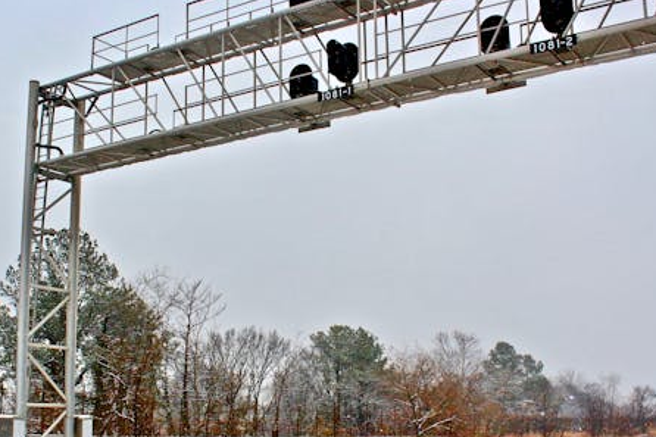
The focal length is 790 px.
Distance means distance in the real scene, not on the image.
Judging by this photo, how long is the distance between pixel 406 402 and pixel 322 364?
37936 millimetres

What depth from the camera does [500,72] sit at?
13658 mm

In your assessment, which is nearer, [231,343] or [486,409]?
[486,409]

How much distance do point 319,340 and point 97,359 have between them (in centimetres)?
4191

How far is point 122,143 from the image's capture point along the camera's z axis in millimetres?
16071

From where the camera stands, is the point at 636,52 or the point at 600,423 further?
the point at 600,423

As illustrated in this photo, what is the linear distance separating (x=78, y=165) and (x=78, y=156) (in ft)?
2.18

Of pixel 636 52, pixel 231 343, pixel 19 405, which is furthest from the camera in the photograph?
pixel 231 343

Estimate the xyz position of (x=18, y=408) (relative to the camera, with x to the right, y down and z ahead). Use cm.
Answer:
(-632, 387, 1558)

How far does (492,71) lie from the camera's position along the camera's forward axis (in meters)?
13.6

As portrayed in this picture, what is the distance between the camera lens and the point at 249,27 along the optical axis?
15411 mm

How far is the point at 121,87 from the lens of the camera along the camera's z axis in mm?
17119

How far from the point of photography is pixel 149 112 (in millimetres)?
16170

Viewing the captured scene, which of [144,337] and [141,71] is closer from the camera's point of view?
[141,71]

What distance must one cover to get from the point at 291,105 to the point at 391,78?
1.90 metres

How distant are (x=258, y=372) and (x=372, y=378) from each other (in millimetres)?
10774

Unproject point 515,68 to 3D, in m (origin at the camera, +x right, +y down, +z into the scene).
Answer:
(3.06, -2.45, 13.54)

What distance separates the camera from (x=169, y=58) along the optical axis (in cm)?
1648

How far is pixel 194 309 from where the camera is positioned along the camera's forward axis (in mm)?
35283

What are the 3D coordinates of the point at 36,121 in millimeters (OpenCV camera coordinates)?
(-6488, -2161, 17351)

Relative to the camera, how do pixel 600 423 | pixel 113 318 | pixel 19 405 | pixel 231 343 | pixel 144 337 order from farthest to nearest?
pixel 600 423 > pixel 231 343 > pixel 113 318 > pixel 144 337 > pixel 19 405

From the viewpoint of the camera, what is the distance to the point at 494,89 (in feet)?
44.8

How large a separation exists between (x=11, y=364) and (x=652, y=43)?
34171 mm
